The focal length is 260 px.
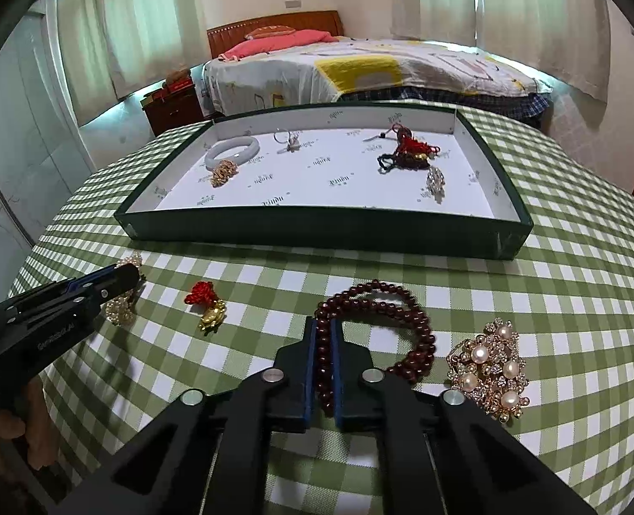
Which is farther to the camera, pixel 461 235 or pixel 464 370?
pixel 461 235

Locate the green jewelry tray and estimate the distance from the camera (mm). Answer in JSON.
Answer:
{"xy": [324, 234], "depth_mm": 158}

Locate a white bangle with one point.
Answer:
(233,152)

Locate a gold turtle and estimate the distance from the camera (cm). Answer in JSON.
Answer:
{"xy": [213, 316], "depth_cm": 13.9}

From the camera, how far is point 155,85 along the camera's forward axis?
157.2 centimetres

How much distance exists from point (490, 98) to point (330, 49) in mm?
602

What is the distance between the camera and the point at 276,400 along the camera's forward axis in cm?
6.9

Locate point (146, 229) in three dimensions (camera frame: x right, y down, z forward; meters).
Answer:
(-0.148, -0.025, 0.189)

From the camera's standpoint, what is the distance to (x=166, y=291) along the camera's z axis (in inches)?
6.44

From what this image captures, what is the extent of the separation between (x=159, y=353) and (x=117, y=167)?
485 millimetres

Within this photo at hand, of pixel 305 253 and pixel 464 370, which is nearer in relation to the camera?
pixel 464 370

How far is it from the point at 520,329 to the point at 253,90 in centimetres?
98.4

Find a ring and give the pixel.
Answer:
(288, 139)

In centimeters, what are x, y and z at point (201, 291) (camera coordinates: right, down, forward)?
(-6.9, 2.0, 14.4)

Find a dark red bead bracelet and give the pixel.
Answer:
(378, 322)

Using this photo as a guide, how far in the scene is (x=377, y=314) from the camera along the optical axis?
0.134 metres

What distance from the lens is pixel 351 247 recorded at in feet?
0.539

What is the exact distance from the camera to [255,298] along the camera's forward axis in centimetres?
15.1

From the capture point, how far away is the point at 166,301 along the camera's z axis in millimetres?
157

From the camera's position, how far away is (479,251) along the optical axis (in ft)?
0.465

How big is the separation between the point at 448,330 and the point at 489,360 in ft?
0.095

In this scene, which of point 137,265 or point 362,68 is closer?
point 137,265
